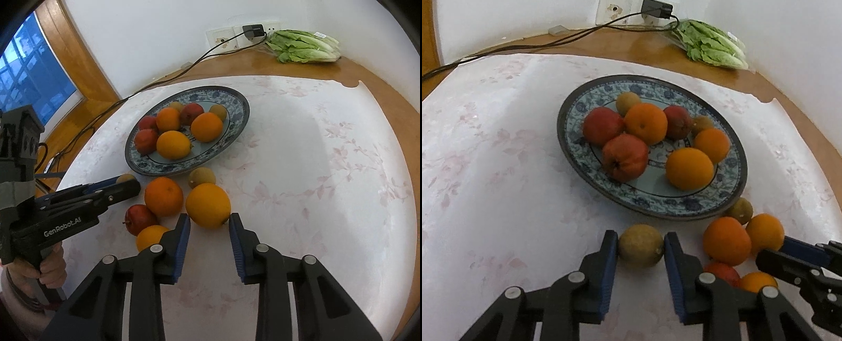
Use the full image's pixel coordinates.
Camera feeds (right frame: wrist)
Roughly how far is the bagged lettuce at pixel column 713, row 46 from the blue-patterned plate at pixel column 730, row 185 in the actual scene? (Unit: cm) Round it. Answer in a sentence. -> The actual distance between the bagged lettuce at pixel column 713, row 46 and the blue-patterned plate at pixel column 730, row 185 is close to 38 cm.
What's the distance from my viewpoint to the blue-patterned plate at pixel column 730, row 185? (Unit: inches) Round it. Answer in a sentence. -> Measured from the camera, the blue-patterned plate at pixel column 730, row 185 is 7 in away.
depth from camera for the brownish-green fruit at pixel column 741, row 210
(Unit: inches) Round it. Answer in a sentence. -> The z-distance from the camera to the brownish-green fruit at pixel column 741, row 210 is 6 in.
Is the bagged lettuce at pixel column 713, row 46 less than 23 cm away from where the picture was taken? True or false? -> False.
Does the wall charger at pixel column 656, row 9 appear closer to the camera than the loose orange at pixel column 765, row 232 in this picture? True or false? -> False.
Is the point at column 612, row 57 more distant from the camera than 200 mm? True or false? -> True.
